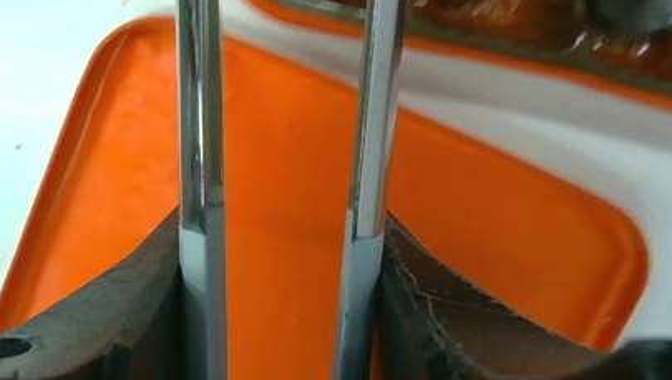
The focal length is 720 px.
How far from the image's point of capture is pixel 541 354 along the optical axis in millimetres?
74

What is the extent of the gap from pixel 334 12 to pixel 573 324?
0.135 meters

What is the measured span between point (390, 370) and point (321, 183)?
130 millimetres

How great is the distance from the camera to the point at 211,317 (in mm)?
105

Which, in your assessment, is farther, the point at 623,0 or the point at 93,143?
the point at 93,143

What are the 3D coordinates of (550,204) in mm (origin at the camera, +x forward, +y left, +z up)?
(233, -67, -4)

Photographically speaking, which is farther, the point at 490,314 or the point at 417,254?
the point at 417,254

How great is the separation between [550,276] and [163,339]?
173 mm

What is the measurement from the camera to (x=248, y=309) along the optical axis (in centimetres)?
23.9

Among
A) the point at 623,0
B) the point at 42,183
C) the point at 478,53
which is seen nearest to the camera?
the point at 478,53

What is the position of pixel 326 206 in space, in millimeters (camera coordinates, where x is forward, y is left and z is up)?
(230, 4, -5)

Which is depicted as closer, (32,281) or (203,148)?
(203,148)

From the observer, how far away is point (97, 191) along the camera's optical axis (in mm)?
227

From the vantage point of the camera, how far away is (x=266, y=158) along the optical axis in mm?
225

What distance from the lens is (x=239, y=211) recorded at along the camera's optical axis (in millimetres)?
230

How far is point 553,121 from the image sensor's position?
228mm

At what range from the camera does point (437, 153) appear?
0.227 meters

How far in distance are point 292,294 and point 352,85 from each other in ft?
0.234

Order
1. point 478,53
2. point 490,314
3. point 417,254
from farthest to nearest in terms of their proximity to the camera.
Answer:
point 478,53 > point 417,254 > point 490,314

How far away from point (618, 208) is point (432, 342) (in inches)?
6.67

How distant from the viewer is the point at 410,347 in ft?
0.283

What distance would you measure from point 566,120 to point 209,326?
0.518ft

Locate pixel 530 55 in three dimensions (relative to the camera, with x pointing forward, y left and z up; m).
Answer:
(0.168, -0.045, 0.031)
